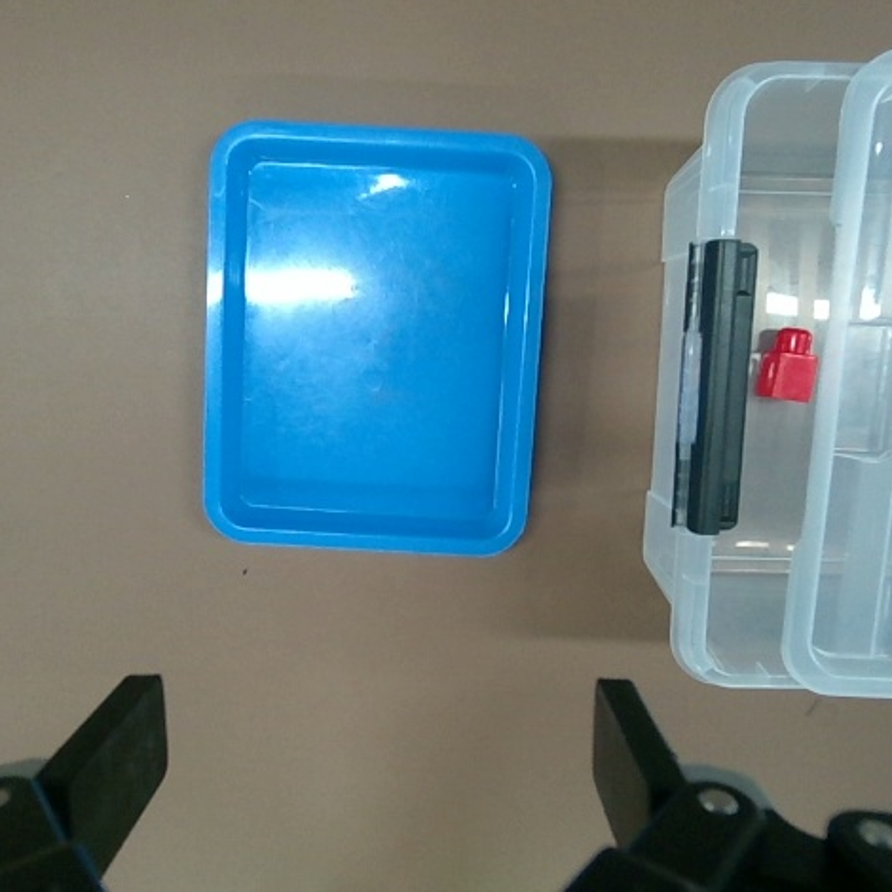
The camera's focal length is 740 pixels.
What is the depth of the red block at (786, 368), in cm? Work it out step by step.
Actual size ≈ 5.7 cm
Endpoints: (783, 399), (792, 327)
Size in pixels = √((792 - 783)² + (399 - 327)²) = 73 px
Depth = focal length × actual size / size in pixels = 740 × 5.7 / 73 = 57.8 cm
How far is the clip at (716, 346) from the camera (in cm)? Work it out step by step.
Actual size ≈ 17.7 cm
Endpoints: (703, 533), (724, 238)
Size in pixels = √((724 - 703)² + (533 - 238)²) = 296 px
Depth = focal length × actual size / size in pixels = 740 × 17.7 / 296 = 44.2 cm
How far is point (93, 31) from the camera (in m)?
0.573
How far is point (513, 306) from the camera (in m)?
0.598
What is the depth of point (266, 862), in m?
0.672
